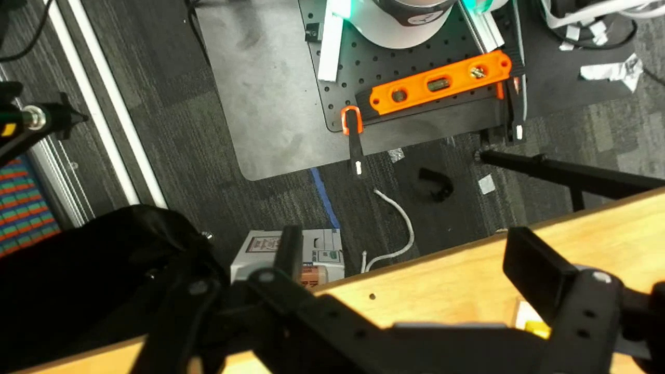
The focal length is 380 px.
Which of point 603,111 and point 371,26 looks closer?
point 371,26

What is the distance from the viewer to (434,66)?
54.6cm

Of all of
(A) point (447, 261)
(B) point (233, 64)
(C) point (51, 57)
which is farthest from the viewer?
(C) point (51, 57)

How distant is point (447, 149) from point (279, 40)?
935 mm

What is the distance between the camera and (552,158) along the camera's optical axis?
137.4 centimetres

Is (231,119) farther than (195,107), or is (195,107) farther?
(195,107)

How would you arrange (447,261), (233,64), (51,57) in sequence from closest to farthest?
(447,261), (233,64), (51,57)

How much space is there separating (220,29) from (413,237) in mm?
1060

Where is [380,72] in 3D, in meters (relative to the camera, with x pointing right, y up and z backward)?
(0.066, 0.169, -0.549)

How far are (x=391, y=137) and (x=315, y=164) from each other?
4.92 inches

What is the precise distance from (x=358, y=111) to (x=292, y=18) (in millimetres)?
164

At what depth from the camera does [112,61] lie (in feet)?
4.285

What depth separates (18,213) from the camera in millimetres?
1177

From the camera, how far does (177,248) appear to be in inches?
50.24

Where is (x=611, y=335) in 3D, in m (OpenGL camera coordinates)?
(0.061, -0.032, -0.085)

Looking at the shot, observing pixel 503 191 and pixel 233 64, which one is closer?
pixel 233 64

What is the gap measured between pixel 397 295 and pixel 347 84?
30.4 cm

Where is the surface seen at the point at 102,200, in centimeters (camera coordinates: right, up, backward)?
(-84.6, -4.2, -139.0)

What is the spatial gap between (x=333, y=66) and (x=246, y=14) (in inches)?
5.92

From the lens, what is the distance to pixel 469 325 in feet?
0.325

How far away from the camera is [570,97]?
559 mm

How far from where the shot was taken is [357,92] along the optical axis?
0.555m

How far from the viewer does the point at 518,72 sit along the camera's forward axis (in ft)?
1.741
